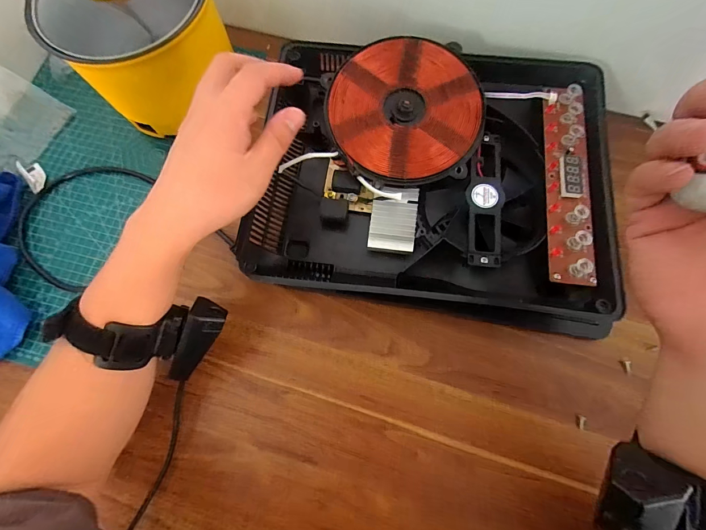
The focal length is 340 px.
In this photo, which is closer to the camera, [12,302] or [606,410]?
[606,410]

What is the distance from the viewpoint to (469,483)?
319 mm

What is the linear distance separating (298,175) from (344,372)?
0.216 metres

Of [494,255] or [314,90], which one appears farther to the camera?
[314,90]

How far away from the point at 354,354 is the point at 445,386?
0.095 m

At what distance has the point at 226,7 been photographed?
43.7 cm

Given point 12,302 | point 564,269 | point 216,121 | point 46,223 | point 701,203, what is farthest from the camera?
point 46,223

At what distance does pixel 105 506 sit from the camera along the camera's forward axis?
1.023ft

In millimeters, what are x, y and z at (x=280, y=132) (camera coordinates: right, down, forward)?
(-55, -101, 259)

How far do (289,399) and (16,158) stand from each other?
0.442m

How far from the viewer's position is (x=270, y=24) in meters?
0.452

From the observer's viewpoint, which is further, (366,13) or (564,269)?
(366,13)

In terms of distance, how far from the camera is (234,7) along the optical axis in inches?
17.28

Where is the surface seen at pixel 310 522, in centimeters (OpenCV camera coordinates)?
(-3.9, 23.4, 31.0)

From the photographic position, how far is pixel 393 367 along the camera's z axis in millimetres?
345

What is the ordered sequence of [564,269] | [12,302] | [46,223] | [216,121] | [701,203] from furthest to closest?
[46,223], [12,302], [564,269], [216,121], [701,203]

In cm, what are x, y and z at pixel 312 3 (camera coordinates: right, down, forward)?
(-5.1, -33.1, 43.1)

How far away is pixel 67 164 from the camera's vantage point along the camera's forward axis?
1.390 feet

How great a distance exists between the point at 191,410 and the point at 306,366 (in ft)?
0.388

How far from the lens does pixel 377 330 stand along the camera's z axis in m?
0.355

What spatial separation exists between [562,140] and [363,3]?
0.287m

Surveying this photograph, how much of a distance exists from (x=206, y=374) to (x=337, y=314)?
0.473ft

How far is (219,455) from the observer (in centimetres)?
32.5
